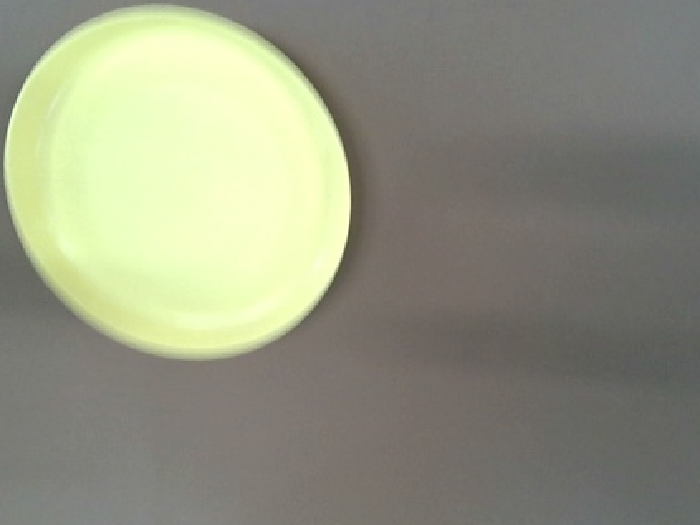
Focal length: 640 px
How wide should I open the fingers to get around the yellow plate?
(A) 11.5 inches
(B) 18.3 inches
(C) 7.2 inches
(C)
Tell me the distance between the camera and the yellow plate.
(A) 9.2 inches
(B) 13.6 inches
(B)
